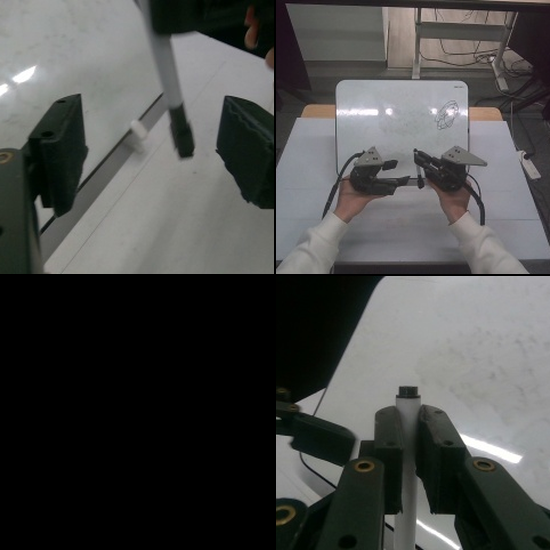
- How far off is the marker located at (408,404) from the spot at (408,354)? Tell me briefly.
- They're about 7.7 in apart.
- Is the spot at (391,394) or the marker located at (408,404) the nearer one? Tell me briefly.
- Looks like the marker located at (408,404).
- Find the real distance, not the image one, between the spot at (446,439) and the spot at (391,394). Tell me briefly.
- approx 7.9 in
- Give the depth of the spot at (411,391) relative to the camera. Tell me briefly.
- It's roughly 4.1 in from the lens.
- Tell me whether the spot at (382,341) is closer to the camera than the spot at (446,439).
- no
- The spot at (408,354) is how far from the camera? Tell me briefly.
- The depth is 11.2 in.
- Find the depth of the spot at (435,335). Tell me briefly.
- Roughly 10.9 in from the viewpoint.
